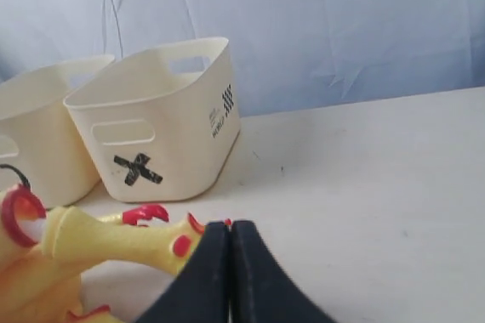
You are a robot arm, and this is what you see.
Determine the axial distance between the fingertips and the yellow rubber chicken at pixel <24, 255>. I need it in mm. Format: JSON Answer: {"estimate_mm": 180}
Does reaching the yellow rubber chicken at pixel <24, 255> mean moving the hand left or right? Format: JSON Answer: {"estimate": "left"}
